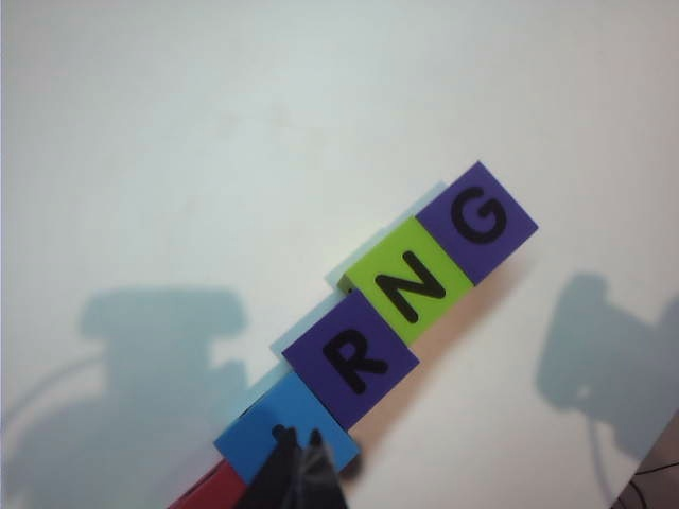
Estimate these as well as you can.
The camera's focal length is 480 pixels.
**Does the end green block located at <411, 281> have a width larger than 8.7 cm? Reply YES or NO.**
NO

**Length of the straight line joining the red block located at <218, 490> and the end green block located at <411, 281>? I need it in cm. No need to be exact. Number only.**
14

